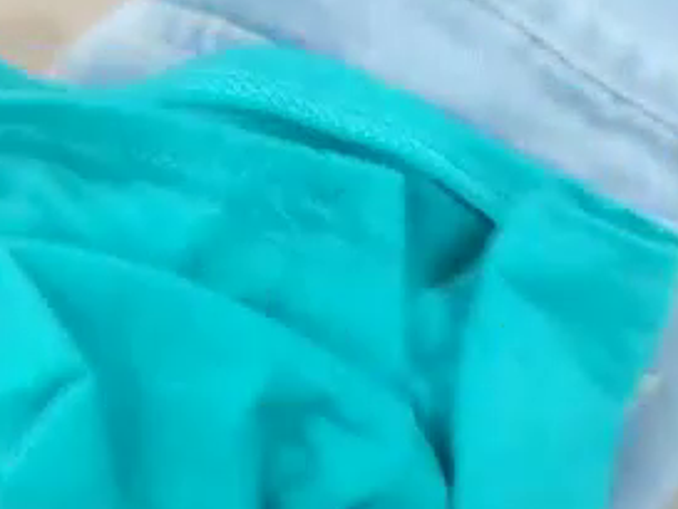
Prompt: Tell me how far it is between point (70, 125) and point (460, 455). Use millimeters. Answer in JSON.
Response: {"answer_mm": 97}

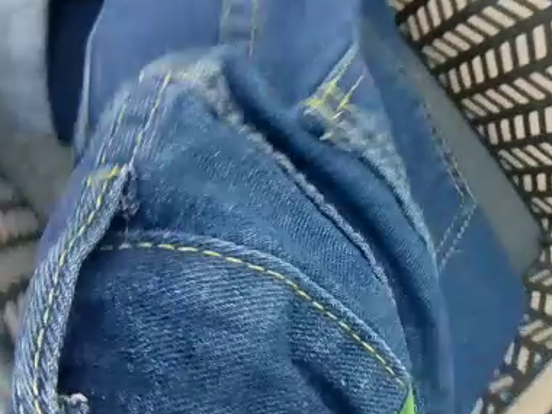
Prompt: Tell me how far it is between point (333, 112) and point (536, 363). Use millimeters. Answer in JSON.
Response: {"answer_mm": 168}

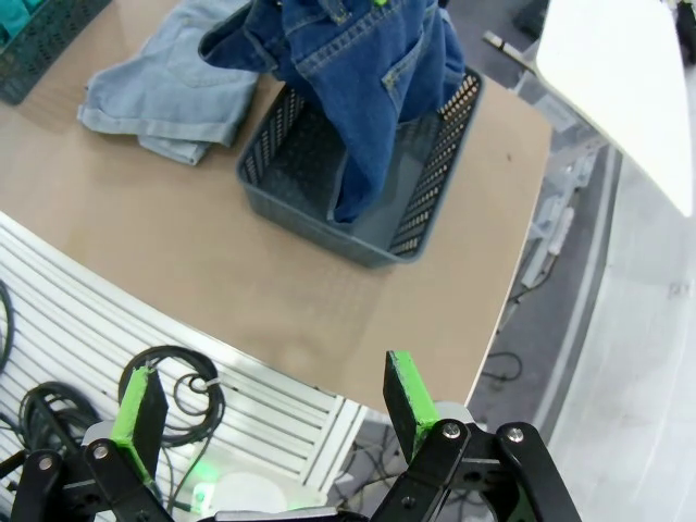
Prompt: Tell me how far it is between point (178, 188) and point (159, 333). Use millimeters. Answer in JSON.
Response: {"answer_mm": 252}

